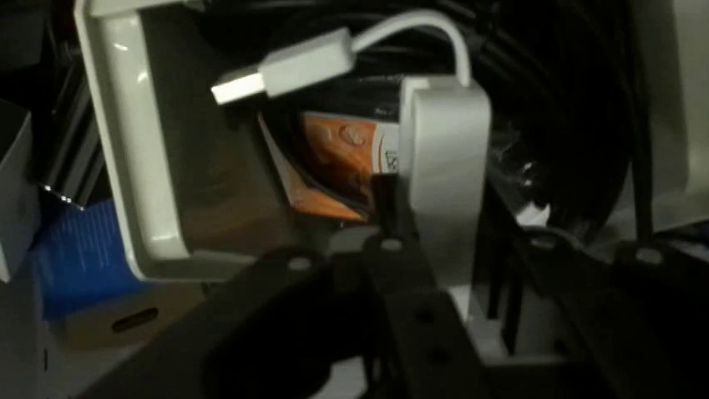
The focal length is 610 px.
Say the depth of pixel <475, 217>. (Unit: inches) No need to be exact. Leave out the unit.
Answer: 6
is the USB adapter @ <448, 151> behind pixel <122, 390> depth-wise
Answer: yes
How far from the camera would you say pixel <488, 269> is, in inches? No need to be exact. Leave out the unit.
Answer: 6
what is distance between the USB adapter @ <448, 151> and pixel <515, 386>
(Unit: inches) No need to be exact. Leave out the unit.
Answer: 3
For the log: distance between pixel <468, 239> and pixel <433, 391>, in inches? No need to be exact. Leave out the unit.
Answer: 3
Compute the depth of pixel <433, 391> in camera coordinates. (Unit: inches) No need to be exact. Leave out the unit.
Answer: 3
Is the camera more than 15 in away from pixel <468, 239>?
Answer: no
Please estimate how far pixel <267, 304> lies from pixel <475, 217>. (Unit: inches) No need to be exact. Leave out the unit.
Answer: 3
